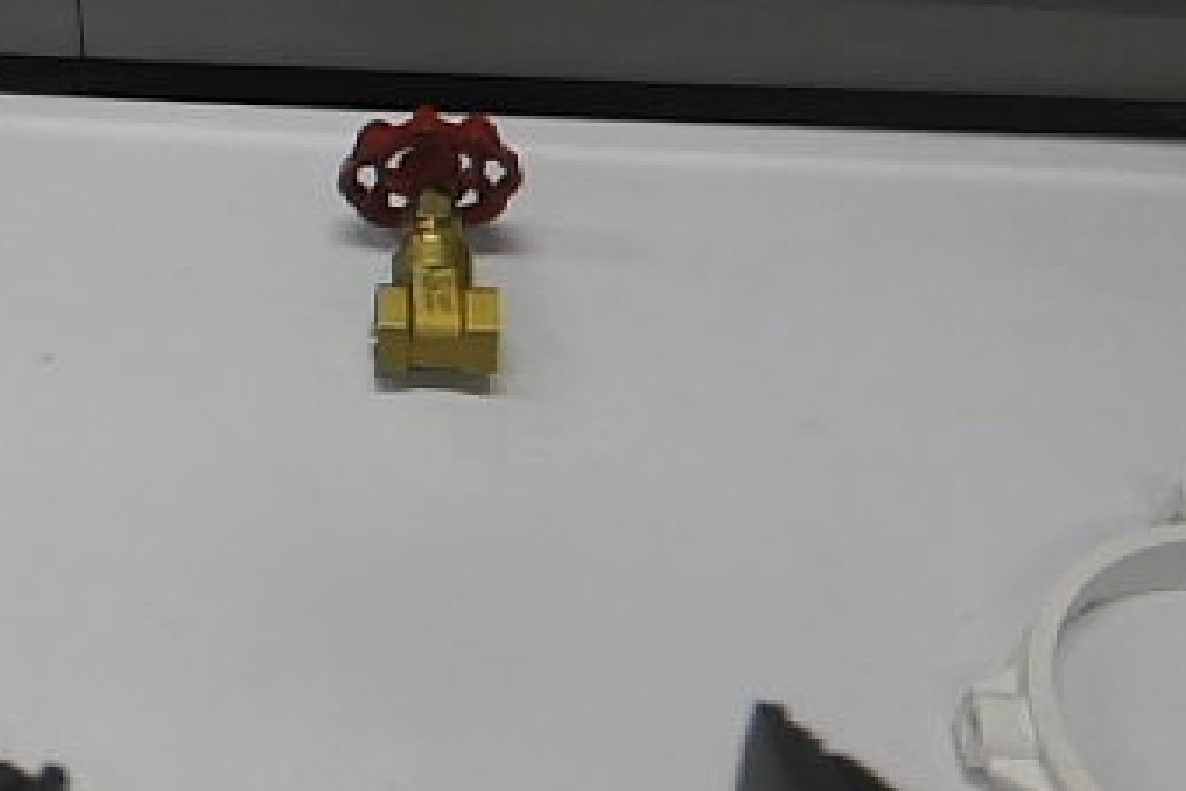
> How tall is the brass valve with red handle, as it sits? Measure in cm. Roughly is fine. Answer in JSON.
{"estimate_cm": 4}
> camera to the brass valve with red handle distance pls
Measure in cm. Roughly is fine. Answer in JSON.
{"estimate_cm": 49}
